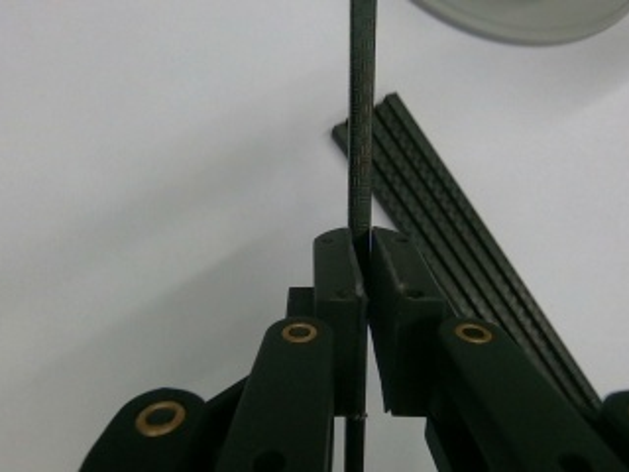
### So how much further back is the spot at (307, 250) than the thin black rod near (358, 109), then? Roughly is fine.
0.07 m.

### Measure the thin black rod near (358, 109) to the flat black strip near (457, 240), straight line. Roughly is fine.
0.09 m.

### What is the depth value of the flat black strip near (457, 240)? Roughly is fine.
0.17 m.

